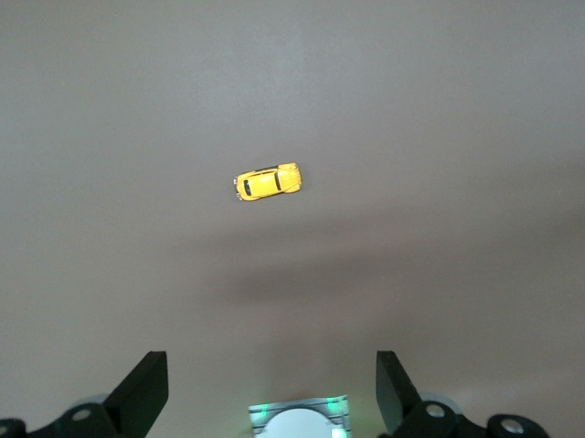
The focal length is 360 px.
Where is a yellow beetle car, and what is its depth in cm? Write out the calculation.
Position in the image: (269, 182)
Edges: (236, 188), (300, 175)
Apparent span = sqrt((300 - 236)^2 + (188 - 175)^2) = 65 px
Physical span ≈ 10.5 cm
Distance from the camera = focal length * physical span / apparent span = 360 * 10.5 / 65 = 58.2 cm
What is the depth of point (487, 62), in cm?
55.8
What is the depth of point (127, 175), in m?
0.588
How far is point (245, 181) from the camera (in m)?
0.567
